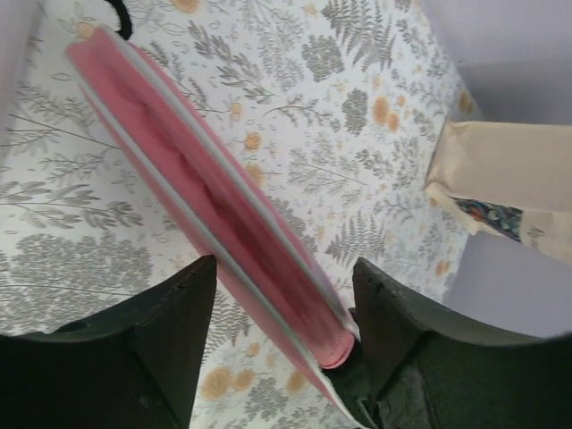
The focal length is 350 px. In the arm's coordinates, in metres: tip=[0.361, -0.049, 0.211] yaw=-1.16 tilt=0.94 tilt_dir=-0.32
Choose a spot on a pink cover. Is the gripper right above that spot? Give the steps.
Pink cover: pixel (209, 205)
Spot straight below the gripper: (277, 261)
Error right in the picture ~ -0.023 m
Error up in the picture ~ 0.024 m
Picture right, in the arm's axes = (cos(yaw), sin(yaw)) = (cos(-1.16), sin(-1.16)) = (0.399, -0.917)
Picture up, in the arm's axes = (-sin(yaw), cos(yaw)) = (0.917, 0.399)
Move = error right * picture right + error up * picture up = -0.023 * (0.399, -0.917) + 0.024 * (0.917, 0.399) = (0.013, 0.031) m
Goal = tip + move = (0.361, -0.049) + (0.013, 0.031) = (0.374, -0.018) m
Distance to move = sqrt(0.013**2 + 0.031**2) = 0.034 m
Lined up (within 0.02 m)? 0.034 >= 0.02, so no
